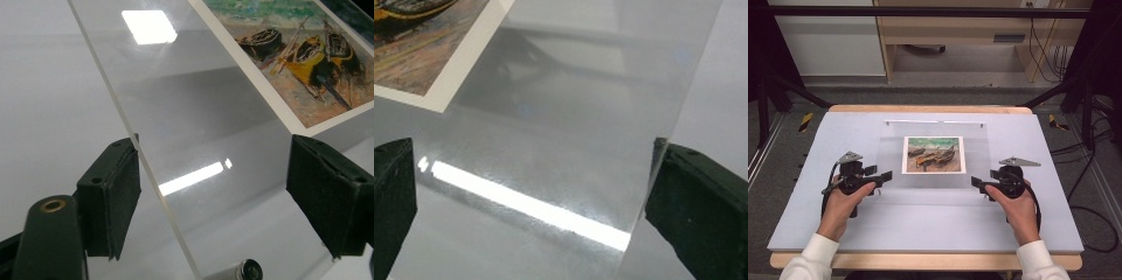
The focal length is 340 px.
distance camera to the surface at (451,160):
18.6 centimeters
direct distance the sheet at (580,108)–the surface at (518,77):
4.8 centimeters
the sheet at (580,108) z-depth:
19.4 centimeters
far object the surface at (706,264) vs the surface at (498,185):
The surface at (498,185)
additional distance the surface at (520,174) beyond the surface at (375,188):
10.8 centimeters
